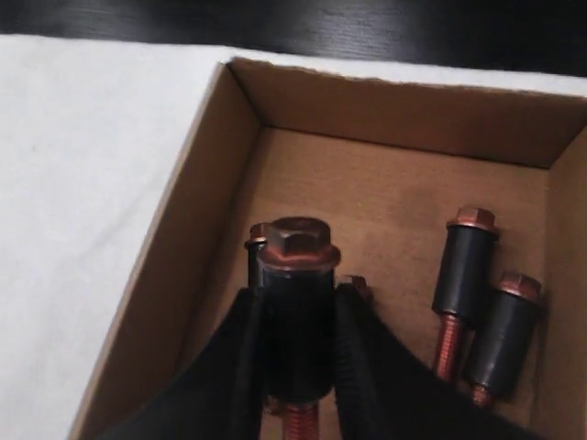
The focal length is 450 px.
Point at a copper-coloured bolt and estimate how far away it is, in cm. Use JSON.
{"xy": [298, 247], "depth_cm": 10.2}
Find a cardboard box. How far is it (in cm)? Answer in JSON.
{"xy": [376, 158], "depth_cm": 22.8}
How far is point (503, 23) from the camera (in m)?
0.26
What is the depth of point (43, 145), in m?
0.26
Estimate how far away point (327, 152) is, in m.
0.23
